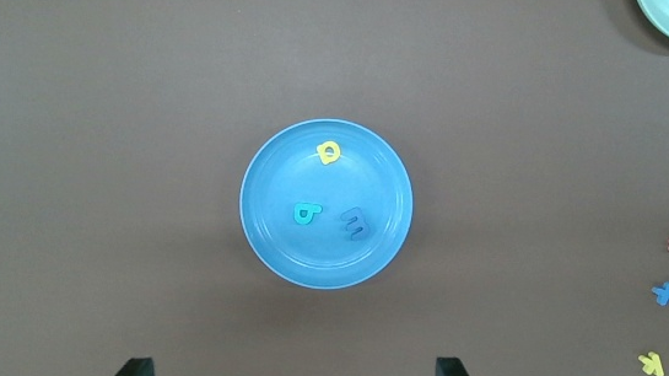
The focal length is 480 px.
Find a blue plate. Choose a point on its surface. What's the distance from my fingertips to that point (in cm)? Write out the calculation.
Where the fingertips would meet: pixel (296, 368), depth ≈ 16.4 cm
Blue plate: pixel (327, 194), depth ≈ 56.4 cm
Ahead = object depth - fingertip depth = 56.4 - 16.4 = 40.0 cm
Right of the fingertips ≈ 1.1 cm
Down from the fingertips ≈ -5.5 cm
Straight-line distance = sqrt(ahead^2 + right^2 + down^2) = sqrt(40.0^2 + 1.1^2 + (-5.5)^2) = 40.4 cm
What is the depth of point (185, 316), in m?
0.58
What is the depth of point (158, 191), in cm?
56.3
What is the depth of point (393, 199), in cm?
55.9
